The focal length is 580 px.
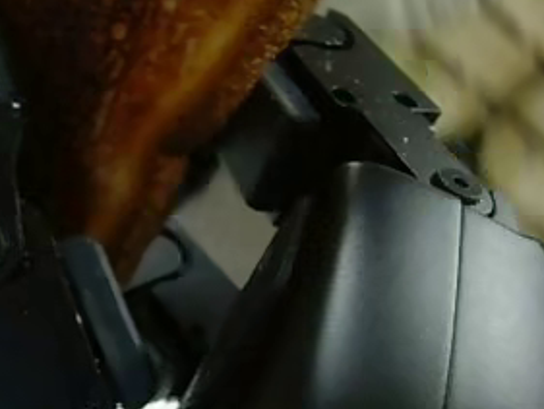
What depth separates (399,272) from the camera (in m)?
0.072

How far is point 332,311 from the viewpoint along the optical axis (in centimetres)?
6.5

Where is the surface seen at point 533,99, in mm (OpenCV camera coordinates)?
(1134, -441, 2961)

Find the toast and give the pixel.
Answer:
(26, 0)

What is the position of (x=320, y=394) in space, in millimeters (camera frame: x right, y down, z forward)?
(5, 19, 58)

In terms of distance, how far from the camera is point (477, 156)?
120.48 inches

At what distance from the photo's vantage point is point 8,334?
0.066 metres

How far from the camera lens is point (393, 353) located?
6.4 centimetres

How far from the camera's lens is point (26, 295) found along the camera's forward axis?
69 mm

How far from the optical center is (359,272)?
0.069 metres

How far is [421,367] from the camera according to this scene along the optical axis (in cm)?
6.4
